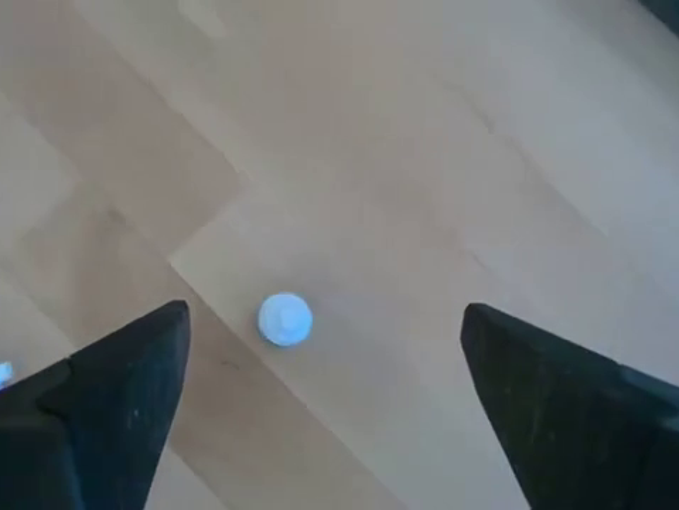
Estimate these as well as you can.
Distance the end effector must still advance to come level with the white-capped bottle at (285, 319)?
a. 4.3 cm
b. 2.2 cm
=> a
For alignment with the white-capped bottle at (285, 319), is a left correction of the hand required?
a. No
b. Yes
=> b
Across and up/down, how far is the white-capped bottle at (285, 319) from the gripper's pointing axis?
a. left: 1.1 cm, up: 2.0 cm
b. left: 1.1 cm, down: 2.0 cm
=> b
